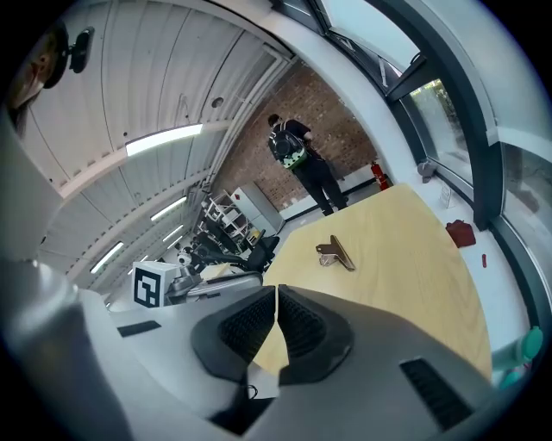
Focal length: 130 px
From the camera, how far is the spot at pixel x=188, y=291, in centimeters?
around 13.8 cm
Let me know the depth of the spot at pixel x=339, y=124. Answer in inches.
around 72.4 in
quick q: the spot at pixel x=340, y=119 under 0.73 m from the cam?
no
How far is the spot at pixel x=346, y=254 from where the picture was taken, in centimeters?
around 33.6 cm
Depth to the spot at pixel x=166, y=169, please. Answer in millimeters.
around 2388 mm
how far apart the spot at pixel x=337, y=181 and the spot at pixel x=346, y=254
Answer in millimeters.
around 2483 mm
